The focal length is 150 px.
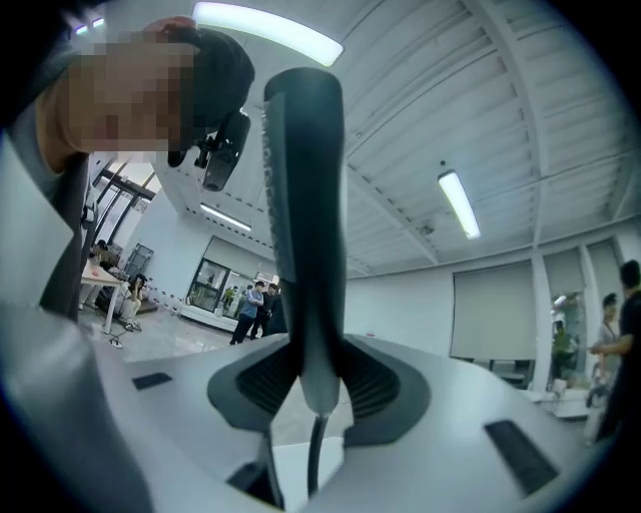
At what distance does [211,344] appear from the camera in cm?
236.6

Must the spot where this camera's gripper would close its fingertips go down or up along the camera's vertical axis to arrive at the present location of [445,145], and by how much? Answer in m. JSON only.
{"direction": "up", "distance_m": 1.099}

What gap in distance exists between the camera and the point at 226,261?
4073 mm

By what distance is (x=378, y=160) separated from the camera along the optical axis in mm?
1387

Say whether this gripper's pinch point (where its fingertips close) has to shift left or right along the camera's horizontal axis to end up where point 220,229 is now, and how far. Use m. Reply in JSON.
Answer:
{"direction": "left", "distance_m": 3.093}

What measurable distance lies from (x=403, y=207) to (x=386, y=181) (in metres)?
0.507

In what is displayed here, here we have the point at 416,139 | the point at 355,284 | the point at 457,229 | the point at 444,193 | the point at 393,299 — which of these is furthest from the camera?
the point at 355,284

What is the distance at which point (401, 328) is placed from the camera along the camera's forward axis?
9.561 ft

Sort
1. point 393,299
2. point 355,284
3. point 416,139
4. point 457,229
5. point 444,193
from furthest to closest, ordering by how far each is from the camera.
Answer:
point 355,284
point 393,299
point 457,229
point 444,193
point 416,139

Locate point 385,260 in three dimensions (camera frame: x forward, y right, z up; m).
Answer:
(3.530, 1.502, -0.049)

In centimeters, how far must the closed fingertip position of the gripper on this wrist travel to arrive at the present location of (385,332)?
375.8

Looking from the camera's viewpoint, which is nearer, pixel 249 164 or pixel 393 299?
pixel 249 164

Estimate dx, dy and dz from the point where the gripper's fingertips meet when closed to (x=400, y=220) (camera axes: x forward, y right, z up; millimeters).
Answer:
(1828, 1070, 569)

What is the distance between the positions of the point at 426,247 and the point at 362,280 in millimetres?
2329

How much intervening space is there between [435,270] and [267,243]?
4.472m

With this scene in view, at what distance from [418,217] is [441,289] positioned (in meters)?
1.685

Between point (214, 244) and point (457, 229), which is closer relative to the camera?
point (457, 229)

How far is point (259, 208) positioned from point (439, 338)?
4.244 metres

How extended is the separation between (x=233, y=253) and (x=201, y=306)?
1.794m

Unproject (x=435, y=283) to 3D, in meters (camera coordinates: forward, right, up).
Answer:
(2.723, 2.338, -0.525)

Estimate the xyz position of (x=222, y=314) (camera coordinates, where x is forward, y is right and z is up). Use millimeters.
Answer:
(3714, -2886, -1609)

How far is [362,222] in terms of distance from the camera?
8.113ft

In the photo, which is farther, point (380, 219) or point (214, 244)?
point (214, 244)

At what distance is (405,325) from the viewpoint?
287.9 centimetres

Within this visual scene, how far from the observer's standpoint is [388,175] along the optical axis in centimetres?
152.0

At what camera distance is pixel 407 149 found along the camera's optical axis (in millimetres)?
1169

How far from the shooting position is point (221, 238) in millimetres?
4025
